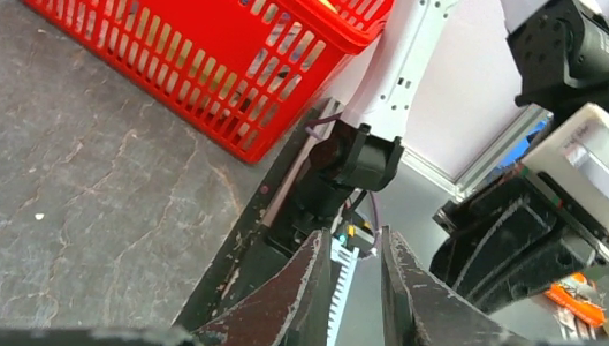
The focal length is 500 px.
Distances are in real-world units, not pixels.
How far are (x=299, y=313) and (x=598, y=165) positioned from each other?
7.11 inches

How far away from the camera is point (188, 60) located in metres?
0.608

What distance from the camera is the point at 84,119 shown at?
580mm

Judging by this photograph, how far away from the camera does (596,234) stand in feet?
0.799

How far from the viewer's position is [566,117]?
0.327m

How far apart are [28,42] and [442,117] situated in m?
0.625

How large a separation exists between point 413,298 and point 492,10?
77.4cm

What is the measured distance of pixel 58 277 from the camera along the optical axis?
43.9cm

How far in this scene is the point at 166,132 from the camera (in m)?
0.630

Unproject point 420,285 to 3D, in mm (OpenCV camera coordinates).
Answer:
(23, 23, 98)

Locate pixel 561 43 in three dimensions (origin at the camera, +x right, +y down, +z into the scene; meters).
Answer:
(0.177, -0.090, 0.326)

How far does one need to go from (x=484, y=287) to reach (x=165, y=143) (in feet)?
1.458

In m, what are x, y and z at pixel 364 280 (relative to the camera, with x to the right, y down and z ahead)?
(0.076, 0.135, 0.617)

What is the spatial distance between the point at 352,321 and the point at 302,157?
251 mm

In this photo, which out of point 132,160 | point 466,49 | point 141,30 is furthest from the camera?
point 466,49

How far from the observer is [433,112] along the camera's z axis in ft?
2.864

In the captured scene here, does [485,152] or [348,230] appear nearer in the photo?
[348,230]

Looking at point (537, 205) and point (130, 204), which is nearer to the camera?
point (537, 205)

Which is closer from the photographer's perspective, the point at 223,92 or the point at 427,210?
the point at 223,92

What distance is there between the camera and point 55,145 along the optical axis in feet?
1.753

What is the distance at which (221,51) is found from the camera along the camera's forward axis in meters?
0.583

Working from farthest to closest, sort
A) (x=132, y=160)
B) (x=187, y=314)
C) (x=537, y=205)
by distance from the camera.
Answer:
1. (x=132, y=160)
2. (x=187, y=314)
3. (x=537, y=205)

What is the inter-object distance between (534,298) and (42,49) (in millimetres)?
792
